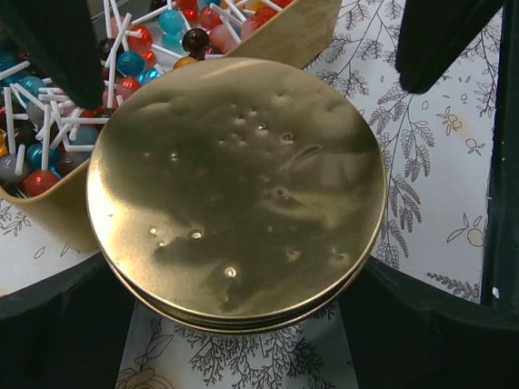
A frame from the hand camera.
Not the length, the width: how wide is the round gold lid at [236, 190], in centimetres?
7.8
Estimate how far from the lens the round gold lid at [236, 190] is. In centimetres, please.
9.3
